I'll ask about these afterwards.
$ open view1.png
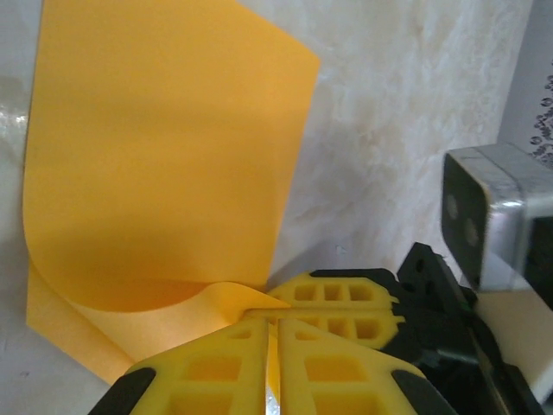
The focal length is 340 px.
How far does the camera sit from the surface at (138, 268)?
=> 10.8 cm
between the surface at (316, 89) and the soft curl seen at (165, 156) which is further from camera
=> the surface at (316, 89)
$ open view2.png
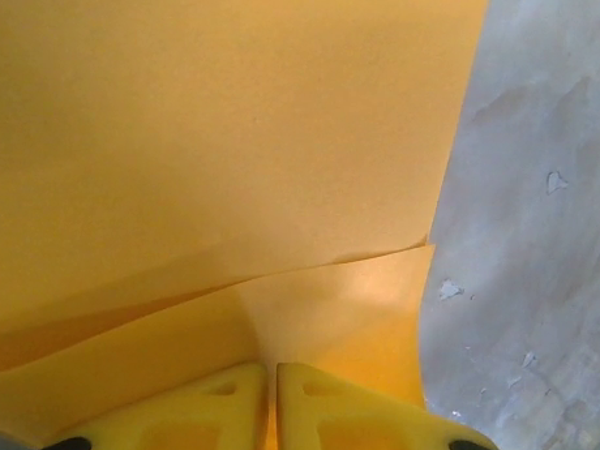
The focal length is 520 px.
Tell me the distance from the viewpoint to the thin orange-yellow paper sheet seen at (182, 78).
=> 6.4 cm
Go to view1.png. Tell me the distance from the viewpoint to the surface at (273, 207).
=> 15.2 cm
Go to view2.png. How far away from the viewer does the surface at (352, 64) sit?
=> 8.3 cm
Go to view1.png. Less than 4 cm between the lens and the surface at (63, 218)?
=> nope
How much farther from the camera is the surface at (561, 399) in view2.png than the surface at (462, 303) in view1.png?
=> 10.5 cm
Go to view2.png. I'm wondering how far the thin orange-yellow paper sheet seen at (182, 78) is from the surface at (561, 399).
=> 24.7 cm
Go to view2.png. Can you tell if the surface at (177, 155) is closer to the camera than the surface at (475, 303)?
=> yep
